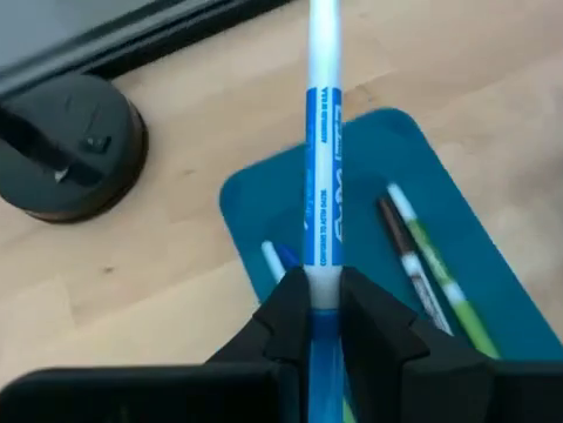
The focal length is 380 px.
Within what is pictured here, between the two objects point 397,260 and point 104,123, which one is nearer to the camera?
point 397,260

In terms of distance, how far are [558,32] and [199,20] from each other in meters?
0.31

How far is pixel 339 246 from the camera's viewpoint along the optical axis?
0.343 feet

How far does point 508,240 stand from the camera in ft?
0.86

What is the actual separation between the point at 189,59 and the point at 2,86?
0.19 meters

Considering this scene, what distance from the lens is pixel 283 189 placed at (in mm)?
235

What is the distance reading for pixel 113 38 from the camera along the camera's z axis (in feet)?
1.15

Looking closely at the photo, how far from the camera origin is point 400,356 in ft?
0.20

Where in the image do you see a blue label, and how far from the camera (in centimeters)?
[323, 140], 11.0 centimeters

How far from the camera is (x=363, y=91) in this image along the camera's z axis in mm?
316

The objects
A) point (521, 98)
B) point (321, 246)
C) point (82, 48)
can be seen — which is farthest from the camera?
point (82, 48)

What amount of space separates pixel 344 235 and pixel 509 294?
10.9cm

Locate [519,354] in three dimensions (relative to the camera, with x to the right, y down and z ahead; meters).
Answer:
(0.131, 0.078, 0.205)

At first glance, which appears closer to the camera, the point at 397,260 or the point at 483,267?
the point at 483,267

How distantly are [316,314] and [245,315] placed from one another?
18.0 centimetres

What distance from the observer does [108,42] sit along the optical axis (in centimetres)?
34.9

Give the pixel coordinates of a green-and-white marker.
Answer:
[434, 256]

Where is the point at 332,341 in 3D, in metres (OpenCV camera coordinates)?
(0.013, 0.033, 0.097)

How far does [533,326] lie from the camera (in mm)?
202
